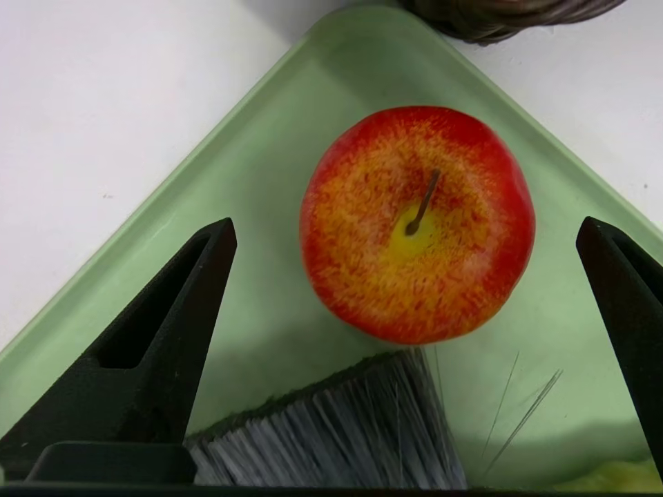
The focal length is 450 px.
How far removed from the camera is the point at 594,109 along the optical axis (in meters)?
0.20

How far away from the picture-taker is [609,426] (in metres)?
0.18

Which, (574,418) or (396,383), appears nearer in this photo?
(396,383)

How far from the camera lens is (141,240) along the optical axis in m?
0.20

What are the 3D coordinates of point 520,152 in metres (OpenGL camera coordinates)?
(0.085, 0.043, -0.195)

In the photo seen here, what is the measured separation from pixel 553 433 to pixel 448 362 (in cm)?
5.5

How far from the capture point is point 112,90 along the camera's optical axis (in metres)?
0.21

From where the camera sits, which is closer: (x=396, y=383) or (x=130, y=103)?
(x=396, y=383)

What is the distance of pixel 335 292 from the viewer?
136mm

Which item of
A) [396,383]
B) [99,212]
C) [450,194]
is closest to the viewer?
[450,194]

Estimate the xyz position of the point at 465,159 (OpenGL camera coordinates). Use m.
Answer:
(0.039, 0.026, -0.129)

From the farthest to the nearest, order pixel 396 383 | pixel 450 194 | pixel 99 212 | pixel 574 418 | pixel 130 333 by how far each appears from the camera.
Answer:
1. pixel 99 212
2. pixel 574 418
3. pixel 396 383
4. pixel 450 194
5. pixel 130 333

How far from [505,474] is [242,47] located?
224 millimetres

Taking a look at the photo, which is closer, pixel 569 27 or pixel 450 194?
pixel 450 194

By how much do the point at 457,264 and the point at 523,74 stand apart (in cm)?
12.1

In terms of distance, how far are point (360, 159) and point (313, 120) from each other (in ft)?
0.25

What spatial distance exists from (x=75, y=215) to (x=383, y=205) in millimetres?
152

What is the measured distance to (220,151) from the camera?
20.5 cm

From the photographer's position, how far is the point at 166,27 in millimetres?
214

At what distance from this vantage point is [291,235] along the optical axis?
0.20m

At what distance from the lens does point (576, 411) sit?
7.30 inches

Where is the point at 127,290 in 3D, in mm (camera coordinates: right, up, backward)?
(-89, -19, -204)

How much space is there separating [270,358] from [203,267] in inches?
4.17
